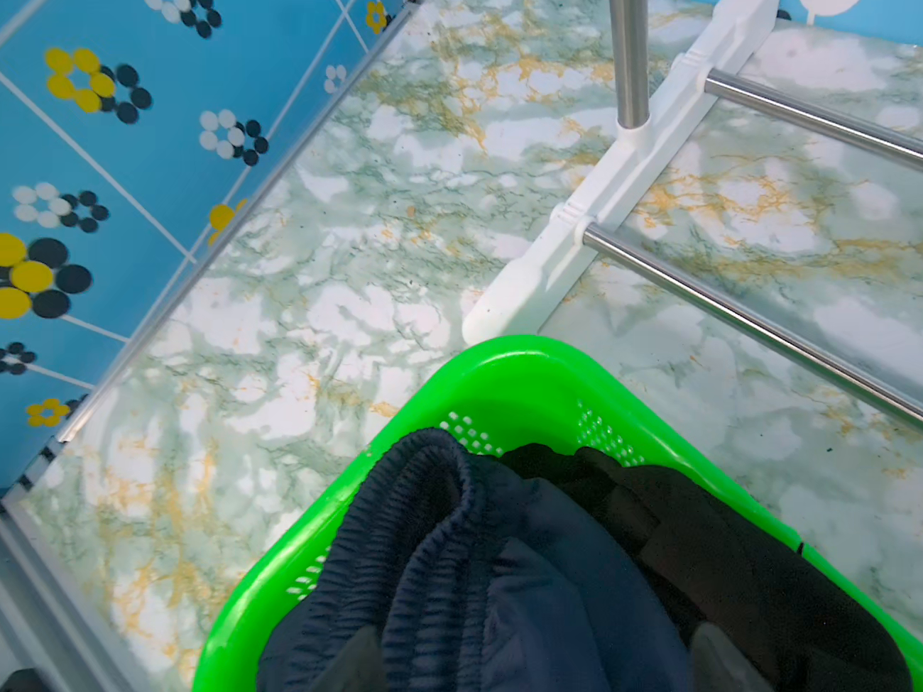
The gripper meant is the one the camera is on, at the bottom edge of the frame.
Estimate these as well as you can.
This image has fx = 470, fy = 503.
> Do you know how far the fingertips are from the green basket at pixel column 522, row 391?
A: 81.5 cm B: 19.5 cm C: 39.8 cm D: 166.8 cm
B
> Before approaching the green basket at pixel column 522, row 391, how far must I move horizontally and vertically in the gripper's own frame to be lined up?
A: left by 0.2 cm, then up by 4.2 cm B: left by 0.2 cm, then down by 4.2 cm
B
